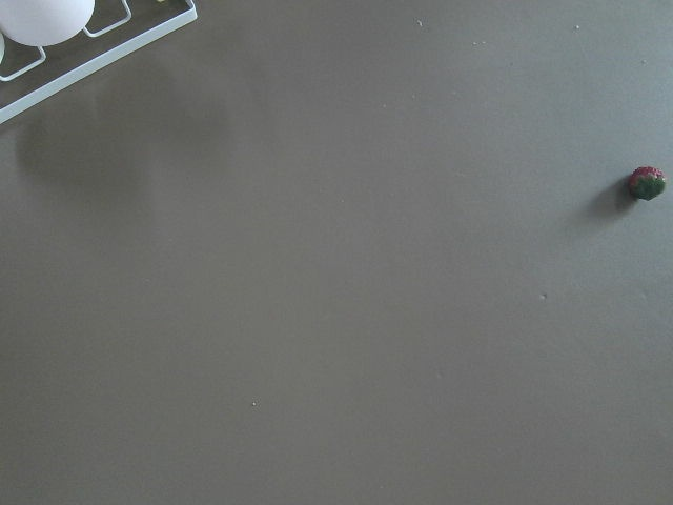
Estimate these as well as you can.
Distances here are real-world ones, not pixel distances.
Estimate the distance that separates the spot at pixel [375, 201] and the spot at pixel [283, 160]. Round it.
10 cm
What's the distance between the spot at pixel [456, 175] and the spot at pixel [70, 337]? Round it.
37 cm
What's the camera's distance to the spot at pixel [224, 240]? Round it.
44 cm
